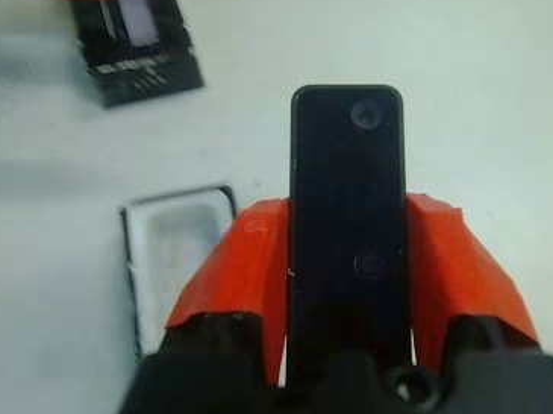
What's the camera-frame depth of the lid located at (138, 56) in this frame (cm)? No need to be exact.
roughly 24 centimeters
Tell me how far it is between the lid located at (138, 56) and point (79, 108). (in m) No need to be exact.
roughly 0.05 meters
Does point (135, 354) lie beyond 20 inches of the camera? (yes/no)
no
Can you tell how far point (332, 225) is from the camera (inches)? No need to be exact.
roughly 4 inches
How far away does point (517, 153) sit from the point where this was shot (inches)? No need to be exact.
roughly 9 inches
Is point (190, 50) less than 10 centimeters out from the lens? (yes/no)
no
